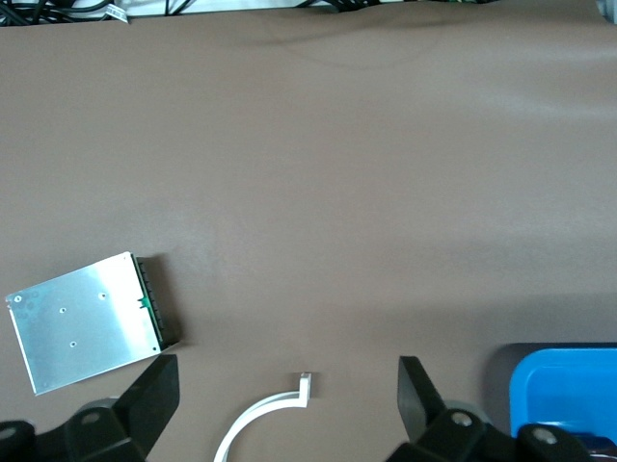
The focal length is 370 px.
Judging from the image, how far is the point at 214,253 from the point at 352,373 (millimetres)?
180 millimetres.

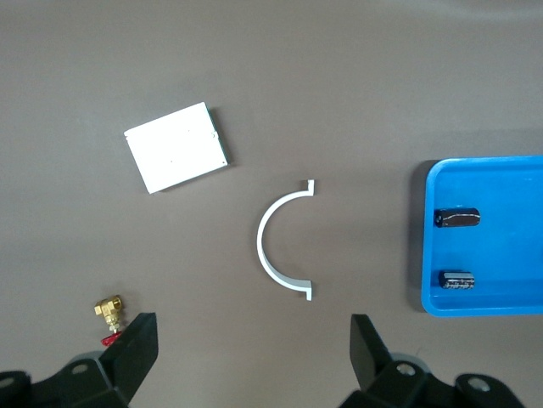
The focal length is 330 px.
Judging from the image, how far is the point at 16,320 from the point at 428,289 (millimetres)?
710 millimetres.

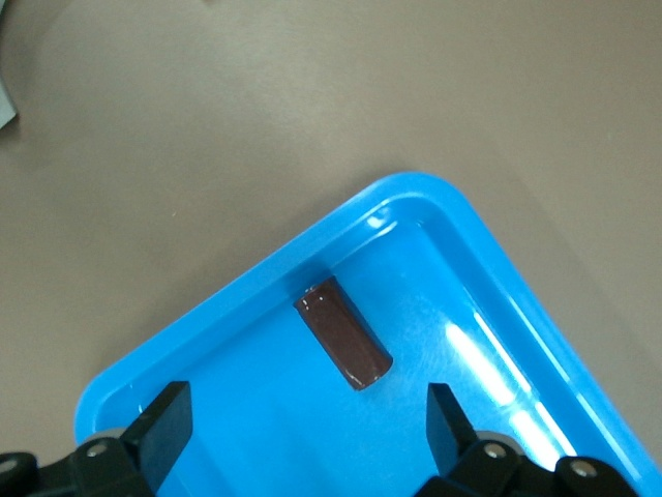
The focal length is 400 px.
Judging from the image, how far is the point at 30,477 from the point at 637,77 (millimetres)?
330 millimetres.

